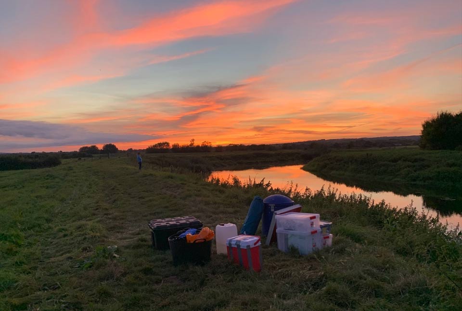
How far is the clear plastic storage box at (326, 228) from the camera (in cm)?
546.1
